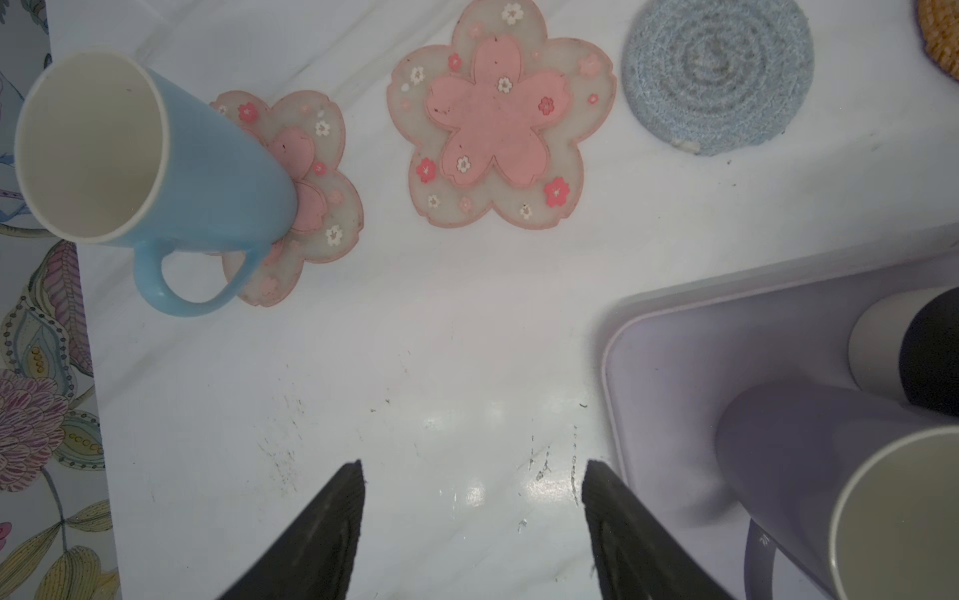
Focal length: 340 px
**Would telling the robot to swing its gripper rightward in the camera frame send it away from it or toward it, with respect to the grey ringed disc @ (719, 73)?
[A] toward it
[B] away from it**
A

**If the gripper swept sideways toward the grey ringed disc @ (719, 73), which of its sides, right or left, would the gripper reach first, as seen from the camera?
[A] right
[B] left**
B

